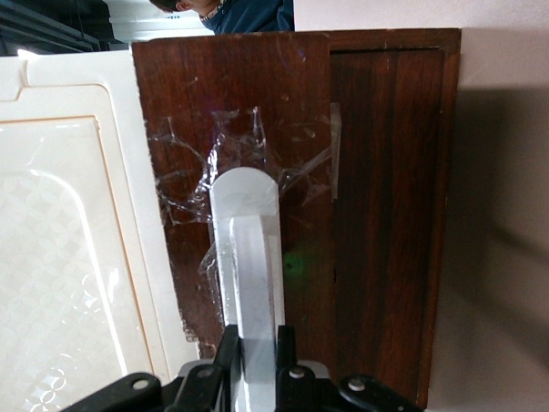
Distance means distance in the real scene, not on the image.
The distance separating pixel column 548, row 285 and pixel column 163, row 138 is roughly 216 mm.
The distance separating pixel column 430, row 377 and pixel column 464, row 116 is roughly 253 mm.
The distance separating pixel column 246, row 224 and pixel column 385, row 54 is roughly 168 mm.
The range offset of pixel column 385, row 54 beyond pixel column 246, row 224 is 92 mm.
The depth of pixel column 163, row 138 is 153 mm.
